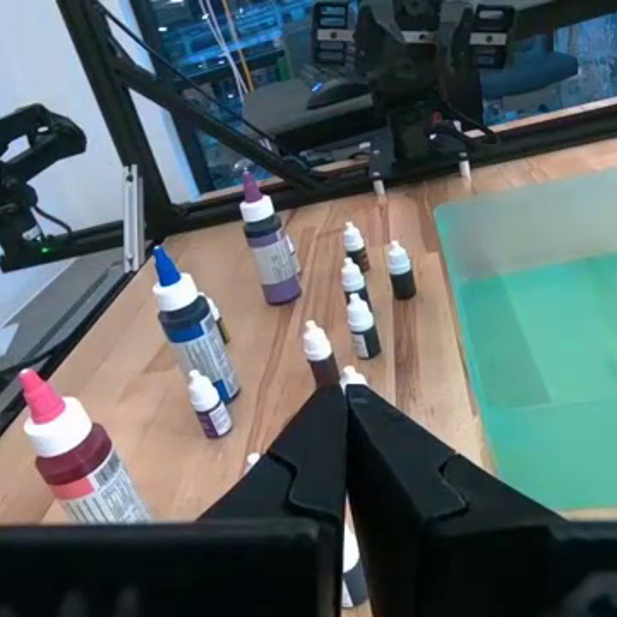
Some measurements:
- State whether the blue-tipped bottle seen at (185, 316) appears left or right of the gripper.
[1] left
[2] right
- 1
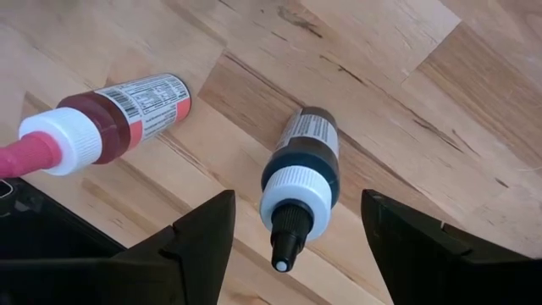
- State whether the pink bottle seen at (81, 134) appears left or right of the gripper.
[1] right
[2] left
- 2
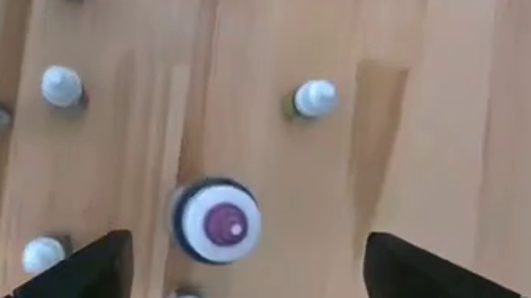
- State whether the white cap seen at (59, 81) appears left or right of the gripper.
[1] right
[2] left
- 2
